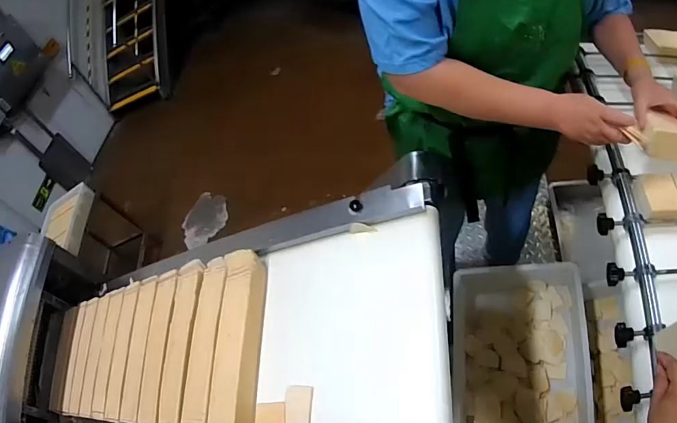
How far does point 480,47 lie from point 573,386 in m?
1.038

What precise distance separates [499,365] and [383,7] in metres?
1.078

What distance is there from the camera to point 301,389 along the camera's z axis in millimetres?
704

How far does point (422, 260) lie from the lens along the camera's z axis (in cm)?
74.0

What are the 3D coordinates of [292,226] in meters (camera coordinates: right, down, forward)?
(-0.103, 0.032, 0.927)

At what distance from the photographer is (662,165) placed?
590 mm

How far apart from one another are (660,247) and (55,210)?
280.9cm

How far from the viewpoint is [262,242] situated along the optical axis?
94.3 centimetres

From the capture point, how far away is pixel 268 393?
738 mm

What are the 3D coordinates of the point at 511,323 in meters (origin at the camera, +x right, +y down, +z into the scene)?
(0.537, 0.344, 1.196)

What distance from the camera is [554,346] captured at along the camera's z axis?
1.147 m

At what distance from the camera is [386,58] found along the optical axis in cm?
60.2

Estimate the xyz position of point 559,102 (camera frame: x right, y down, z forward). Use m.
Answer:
(0.329, -0.180, 0.567)

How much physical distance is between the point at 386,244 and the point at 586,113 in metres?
0.431

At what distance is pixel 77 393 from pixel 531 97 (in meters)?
1.391

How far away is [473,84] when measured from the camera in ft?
1.928

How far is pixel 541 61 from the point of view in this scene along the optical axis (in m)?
0.629

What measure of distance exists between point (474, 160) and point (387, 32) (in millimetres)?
405
